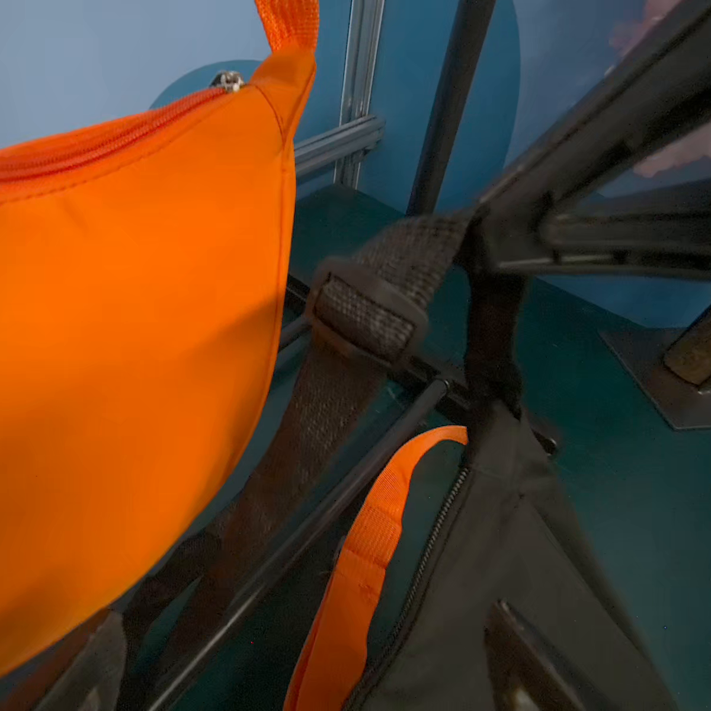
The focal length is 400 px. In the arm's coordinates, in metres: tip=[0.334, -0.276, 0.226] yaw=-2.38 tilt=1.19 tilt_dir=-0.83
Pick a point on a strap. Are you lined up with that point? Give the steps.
Strap: pixel (332, 660)
Spot straight below the gripper: (287, 704)
Offset right in the picture ≈ 0.030 m
Offset up in the picture ≈ 0.023 m
Picture right, in the arm's axes = (cos(yaw), sin(yaw)) = (cos(-2.38), sin(-2.38)) = (-0.724, -0.690)
Picture up, in the arm's axes = (-sin(yaw), cos(yaw)) = (0.690, -0.724)
Move = offset right × picture right + offset up × picture up = 0.030 × (-0.724, -0.690) + 0.023 × (0.690, -0.724) = (-0.006, -0.037) m
Goal = tip + move = (0.334, -0.276) + (-0.006, -0.037) = (0.328, -0.313) m
Length of the move = √((-0.006)² + (-0.037)²) = 0.037 m
Lined up (within 0.02 m)? 0.037 ≥ 0.02, so no
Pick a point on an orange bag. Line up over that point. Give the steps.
Orange bag: pixel (12, 317)
Spot straight below the gripper: (287, 704)
Offset right in the picture ≈ -0.078 m
Offset up in the picture ≈ 0.058 m
Picture right, in the arm's axes = (cos(yaw), sin(yaw)) = (cos(-2.38), sin(-2.38)) = (-0.724, -0.690)
Picture up, in the arm's axes = (-sin(yaw), cos(yaw)) = (0.690, -0.724)
Move = offset right × picture right + offset up × picture up = -0.078 × (-0.724, -0.690) + 0.058 × (0.690, -0.724) = (0.096, 0.012) m
Goal = tip + move = (0.334, -0.276) + (0.096, 0.012) = (0.430, -0.264) m
Length of the move = √(0.096² + 0.012²) = 0.097 m
Lined up to begin with (within 0.02 m)? 0.097 ≥ 0.02, so no
